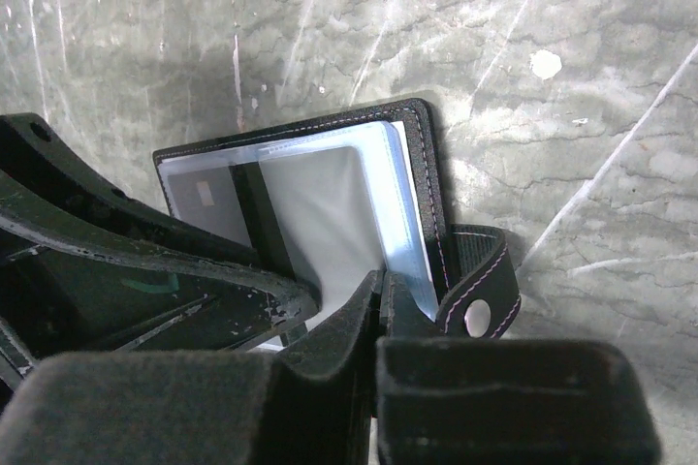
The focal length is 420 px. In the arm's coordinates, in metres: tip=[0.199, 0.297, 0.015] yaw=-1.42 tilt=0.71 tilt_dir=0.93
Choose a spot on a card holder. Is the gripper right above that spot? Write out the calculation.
Card holder: pixel (479, 273)
Going straight down, the gripper lands at: (401, 272)
Error right in the image ≈ 0.038 m
Error up in the image ≈ 0.018 m
Image right, in the arm's axes = (cos(yaw), sin(yaw)) = (cos(-1.42), sin(-1.42)) = (0.150, -0.989)
Image up, in the arm's axes = (-sin(yaw), cos(yaw)) = (0.989, 0.150)
Move = error right × image right + error up × image up = 0.038 × (0.150, -0.989) + 0.018 × (0.989, 0.150) = (0.024, -0.035) m
New position = tip + move = (0.199, 0.297) + (0.024, -0.035) = (0.223, 0.262) m
Distance to move = √(0.024² + (-0.035)²) = 0.042 m
Lined up (within 0.02 m)? 0.042 ≥ 0.02, so no
